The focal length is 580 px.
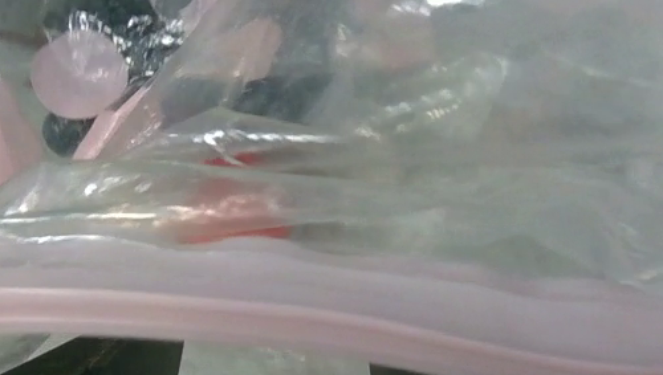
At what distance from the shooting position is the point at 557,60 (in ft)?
0.647

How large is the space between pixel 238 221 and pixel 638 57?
0.142 m

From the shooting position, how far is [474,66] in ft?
0.657

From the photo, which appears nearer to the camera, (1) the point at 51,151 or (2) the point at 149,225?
(2) the point at 149,225

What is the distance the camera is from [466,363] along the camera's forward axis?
0.093m

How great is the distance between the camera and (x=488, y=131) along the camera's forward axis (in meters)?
0.201

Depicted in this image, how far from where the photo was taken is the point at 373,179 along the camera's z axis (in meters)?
0.207

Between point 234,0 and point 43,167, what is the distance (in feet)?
0.326

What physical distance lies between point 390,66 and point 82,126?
0.119m

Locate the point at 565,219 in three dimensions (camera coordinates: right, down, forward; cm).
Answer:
(7.9, 1.1, 19.9)

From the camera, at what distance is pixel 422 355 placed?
9.4cm

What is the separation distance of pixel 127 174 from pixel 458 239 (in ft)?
0.390

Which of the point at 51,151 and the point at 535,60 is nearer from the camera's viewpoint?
the point at 535,60

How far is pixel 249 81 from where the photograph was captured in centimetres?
20.8

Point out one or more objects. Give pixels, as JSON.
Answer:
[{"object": "pink zip strip", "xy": [320, 313]}]

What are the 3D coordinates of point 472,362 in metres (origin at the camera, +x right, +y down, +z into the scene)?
(0.023, 0.029, 0.095)

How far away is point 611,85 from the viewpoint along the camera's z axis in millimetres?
195

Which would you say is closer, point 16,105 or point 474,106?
point 474,106
